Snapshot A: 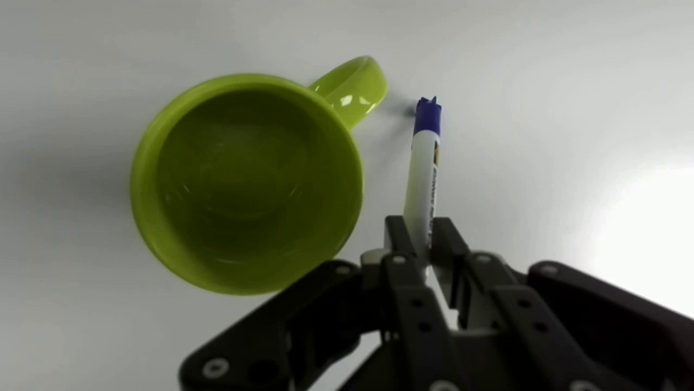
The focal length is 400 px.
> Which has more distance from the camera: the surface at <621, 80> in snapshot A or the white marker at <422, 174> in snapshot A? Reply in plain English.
Measured from the camera, the farther of the white marker at <422, 174> in snapshot A and the surface at <621, 80> in snapshot A is the surface at <621, 80> in snapshot A.
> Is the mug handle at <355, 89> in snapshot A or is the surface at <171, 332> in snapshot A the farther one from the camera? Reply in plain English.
Comparing the surface at <171, 332> in snapshot A and the mug handle at <355, 89> in snapshot A, the more distant object is the surface at <171, 332> in snapshot A.
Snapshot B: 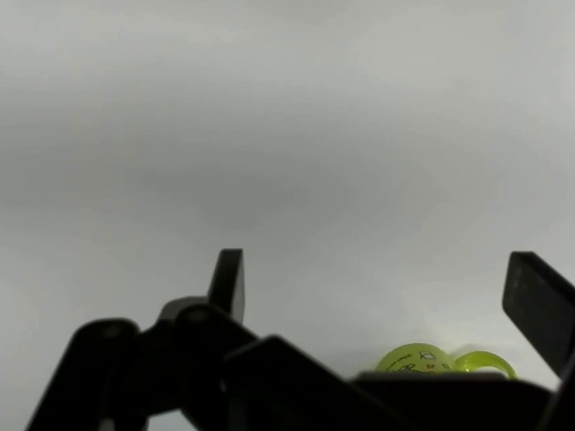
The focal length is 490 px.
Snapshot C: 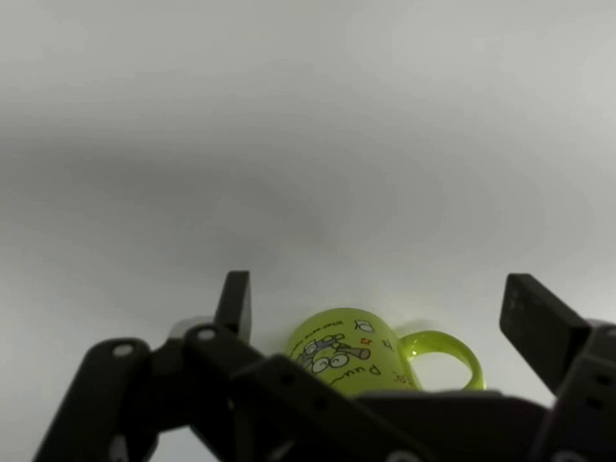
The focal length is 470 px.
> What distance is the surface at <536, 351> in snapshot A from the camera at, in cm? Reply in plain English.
Looking through the camera, the surface at <536, 351> in snapshot A is about 8.0 cm away.
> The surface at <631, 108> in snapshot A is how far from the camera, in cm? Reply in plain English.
The camera sees the surface at <631, 108> in snapshot A at a depth of 30.7 cm.
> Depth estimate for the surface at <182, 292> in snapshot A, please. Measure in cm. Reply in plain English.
Seen from the camera, the surface at <182, 292> in snapshot A lies at a depth of 23.9 cm.
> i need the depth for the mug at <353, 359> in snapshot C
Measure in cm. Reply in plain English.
Along the camera's viewing axis, the mug at <353, 359> in snapshot C is 26.2 cm out.
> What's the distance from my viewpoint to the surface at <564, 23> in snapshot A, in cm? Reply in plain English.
The surface at <564, 23> in snapshot A has a depth from the camera of 27.4 cm.
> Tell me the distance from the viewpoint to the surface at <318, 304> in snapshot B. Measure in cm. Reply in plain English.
From where the picture was taken, the surface at <318, 304> in snapshot B is about 44.2 cm away.
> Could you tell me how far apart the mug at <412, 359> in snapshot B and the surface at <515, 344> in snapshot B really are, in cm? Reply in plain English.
Straight-line distance, the mug at <412, 359> in snapshot B to the surface at <515, 344> in snapshot B: 10.8 cm.
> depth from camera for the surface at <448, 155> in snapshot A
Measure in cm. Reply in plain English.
Along the camera's viewing axis, the surface at <448, 155> in snapshot A is 27.0 cm out.
